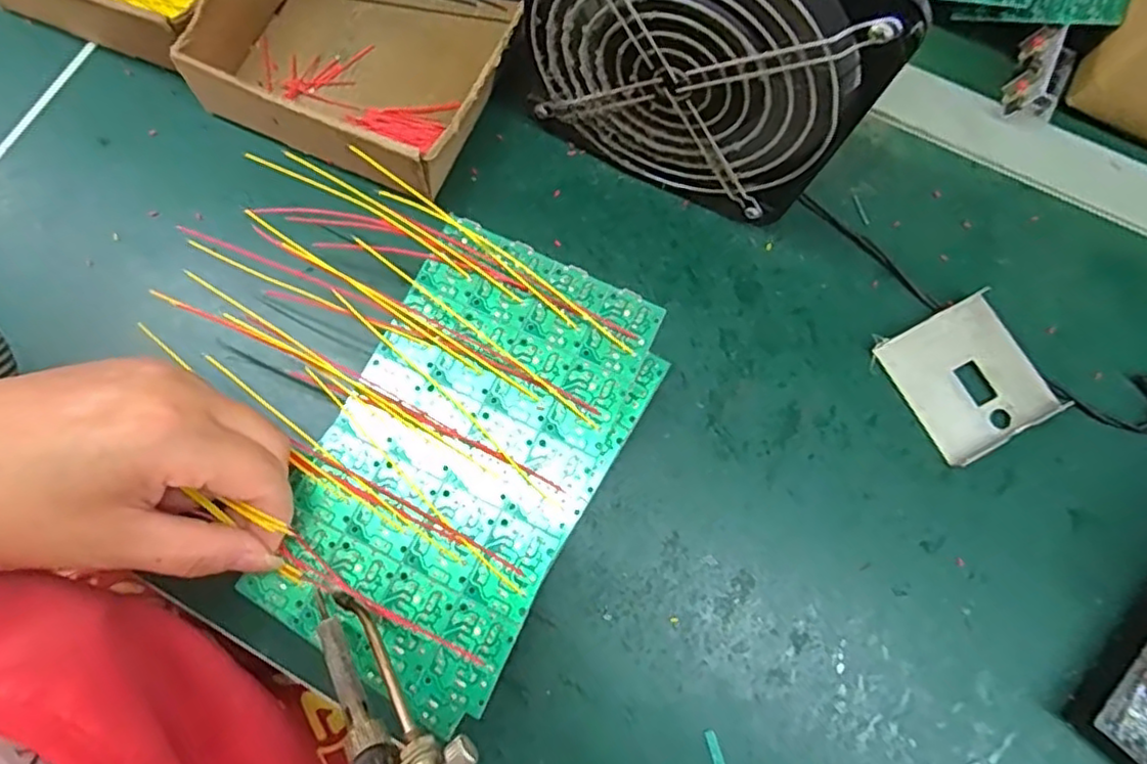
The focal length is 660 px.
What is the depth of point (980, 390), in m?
0.323
